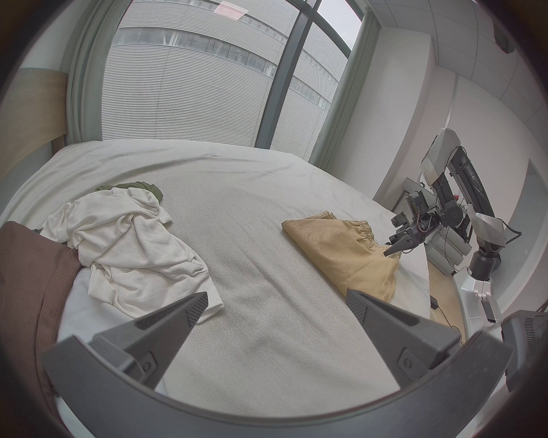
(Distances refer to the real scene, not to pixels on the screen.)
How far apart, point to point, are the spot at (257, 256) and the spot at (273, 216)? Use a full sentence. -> From the spot at (257, 256) to the spot at (273, 216) it is 138 mm.
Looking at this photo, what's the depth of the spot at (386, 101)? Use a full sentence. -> The spot at (386, 101) has a depth from the camera of 1201 mm.
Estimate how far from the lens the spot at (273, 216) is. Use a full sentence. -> From the viewpoint of this photo, the spot at (273, 216) is 367 mm away.
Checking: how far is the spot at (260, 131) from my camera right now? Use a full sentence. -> Relative to the camera, the spot at (260, 131) sits at a depth of 1319 mm.
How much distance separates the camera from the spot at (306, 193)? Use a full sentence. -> In this image, the depth of the spot at (306, 193) is roughly 587 mm.
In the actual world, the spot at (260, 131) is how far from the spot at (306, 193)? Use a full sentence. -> The 3D distance between the spot at (260, 131) and the spot at (306, 193) comes to 1082 mm.
